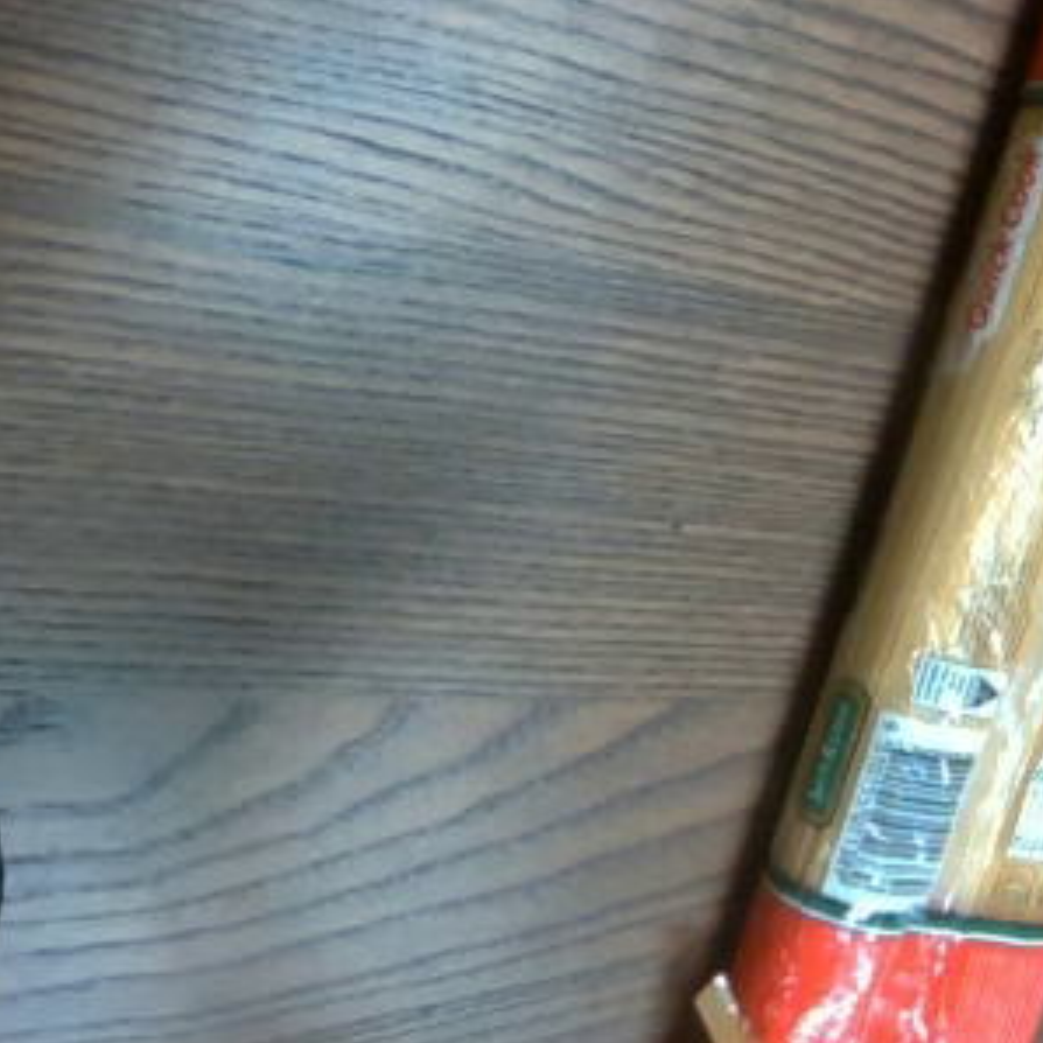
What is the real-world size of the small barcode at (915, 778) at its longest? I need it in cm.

Approx. 4.2 cm.

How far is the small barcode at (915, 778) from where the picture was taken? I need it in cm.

Approx. 24.4 cm.

